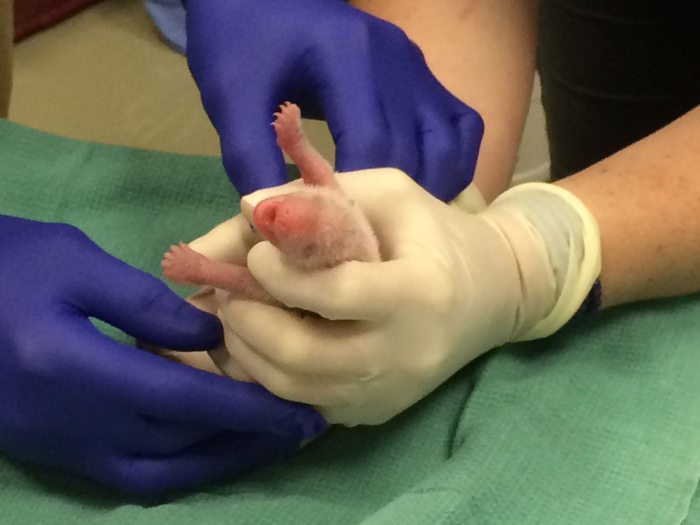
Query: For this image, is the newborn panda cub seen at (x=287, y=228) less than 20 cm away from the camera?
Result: no
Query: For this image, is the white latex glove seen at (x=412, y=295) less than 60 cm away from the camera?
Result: yes
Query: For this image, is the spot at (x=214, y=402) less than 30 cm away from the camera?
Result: no
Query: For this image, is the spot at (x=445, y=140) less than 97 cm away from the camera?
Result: yes
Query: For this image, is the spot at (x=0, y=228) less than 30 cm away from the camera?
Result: no
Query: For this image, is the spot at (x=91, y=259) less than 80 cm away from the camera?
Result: yes
